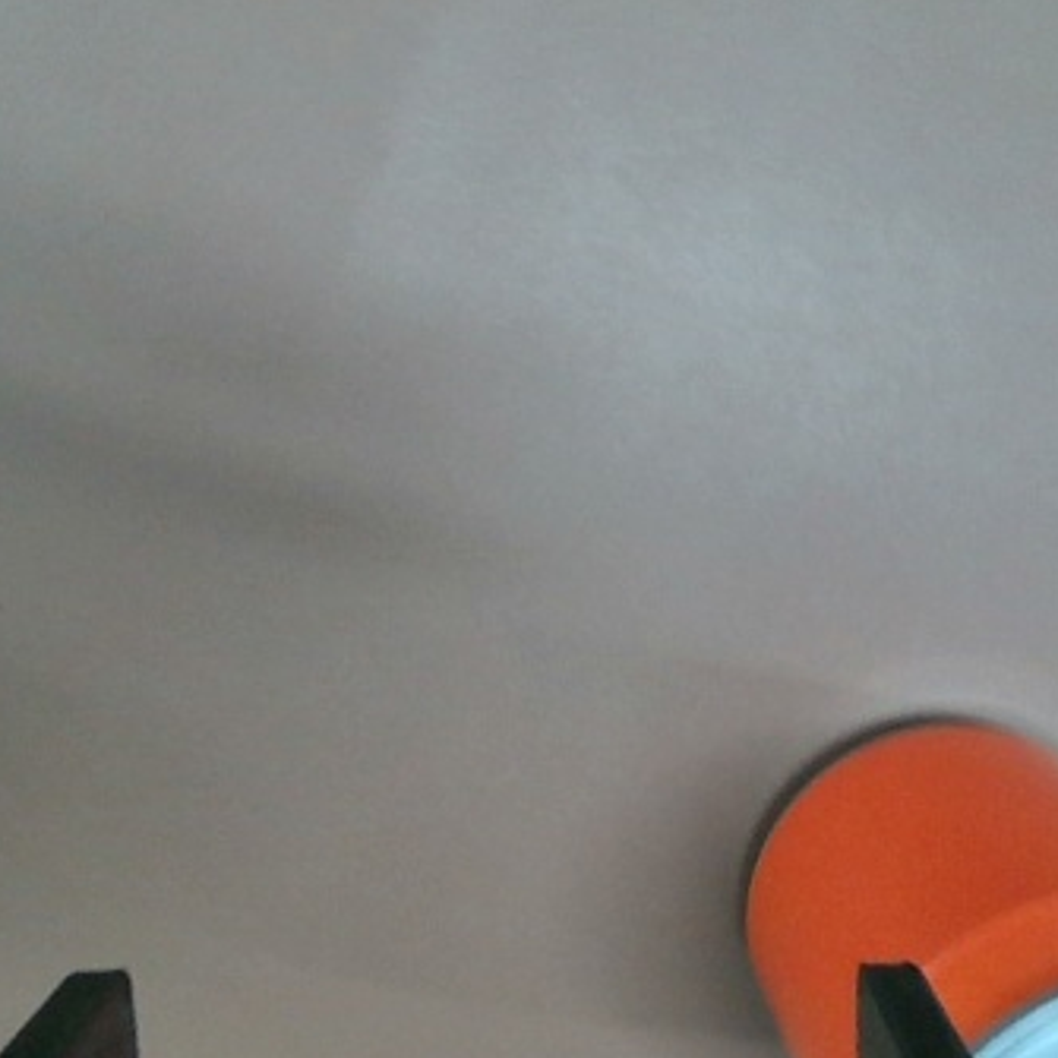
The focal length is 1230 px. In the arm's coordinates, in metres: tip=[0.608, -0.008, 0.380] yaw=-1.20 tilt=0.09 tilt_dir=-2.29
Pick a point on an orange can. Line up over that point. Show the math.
Orange can: at (945, 847)
Spot straight below the gripper: (509, 505)
Gap right in the image ≈ 0.164 m
Gap up in the image ≈ -0.116 m
Image right, in the arm's axes = (cos(yaw), sin(yaw)) = (cos(-1.20), sin(-1.20)) = (0.362, -0.932)
Image up, in the arm's axes = (-sin(yaw), cos(yaw)) = (0.932, 0.362)
Move = gap right × image right + gap up × image up = 0.164 × (0.362, -0.932) + (-0.116) × (0.932, 0.362) = (-0.049, -0.195) m
New position = tip + move = (0.608, -0.008) + (-0.049, -0.195) = (0.559, -0.203) m
Distance to move = √((-0.049)² + (-0.195)²) = 0.201 m
Lined up already (within 0.02 m)? 0.201 ≥ 0.02, so no
